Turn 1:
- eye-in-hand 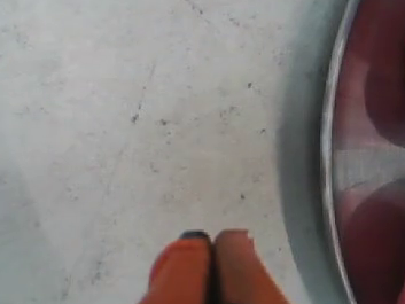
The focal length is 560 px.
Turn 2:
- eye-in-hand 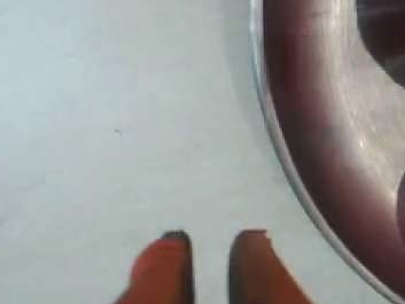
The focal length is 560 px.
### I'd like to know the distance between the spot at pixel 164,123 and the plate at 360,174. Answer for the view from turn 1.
3.9 inches.

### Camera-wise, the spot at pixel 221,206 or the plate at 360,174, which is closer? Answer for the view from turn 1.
The spot at pixel 221,206.

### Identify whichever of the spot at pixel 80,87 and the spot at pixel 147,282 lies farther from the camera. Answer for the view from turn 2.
The spot at pixel 80,87.

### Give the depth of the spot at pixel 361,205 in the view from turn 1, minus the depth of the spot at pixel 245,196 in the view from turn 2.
1.9 inches.

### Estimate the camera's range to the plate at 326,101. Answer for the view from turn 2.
6.9 inches.

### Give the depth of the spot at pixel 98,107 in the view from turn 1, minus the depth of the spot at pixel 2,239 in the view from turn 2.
-1.1 inches.

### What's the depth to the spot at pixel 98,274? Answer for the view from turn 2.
8.4 inches.

